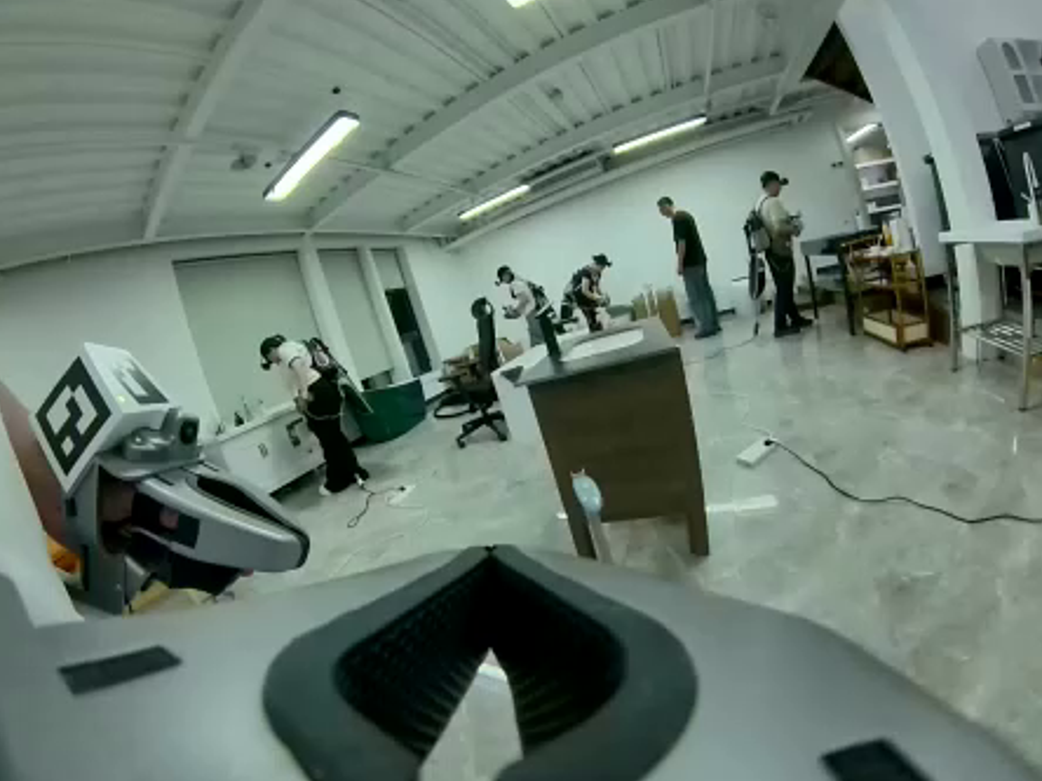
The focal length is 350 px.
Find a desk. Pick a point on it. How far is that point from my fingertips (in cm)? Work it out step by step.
Where the fingertips would meet: pixel (478, 537), depth ≈ 10.7 cm
Desk: pixel (620, 423), depth ≈ 99.8 cm
Ahead = object depth − fingertip depth = 99.8 − 10.7 = 89.1 cm
Right of the fingertips ≈ 35.8 cm
Down from the fingertips ≈ 10.0 cm
Distance = √(ahead² + right² + down²) = √(89.1² + 35.8² + 10.0²) = 96.5 cm
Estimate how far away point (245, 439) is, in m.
2.445
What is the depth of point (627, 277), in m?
4.791
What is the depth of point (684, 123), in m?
3.310
